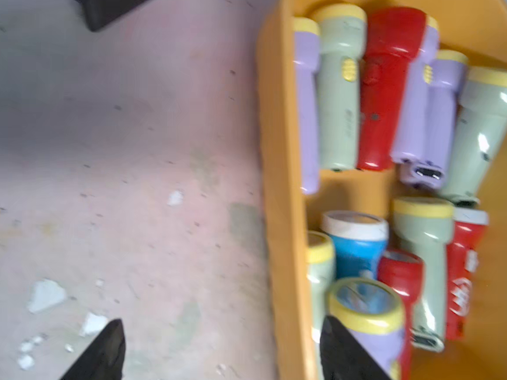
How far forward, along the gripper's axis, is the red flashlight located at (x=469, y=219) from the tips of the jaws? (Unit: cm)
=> 15.1 cm.
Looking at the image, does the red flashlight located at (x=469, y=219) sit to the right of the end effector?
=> Yes.
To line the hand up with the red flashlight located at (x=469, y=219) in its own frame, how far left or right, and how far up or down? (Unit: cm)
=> Right: 22.4 cm and down: 8.1 cm.
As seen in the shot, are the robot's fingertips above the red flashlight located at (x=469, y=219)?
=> No.
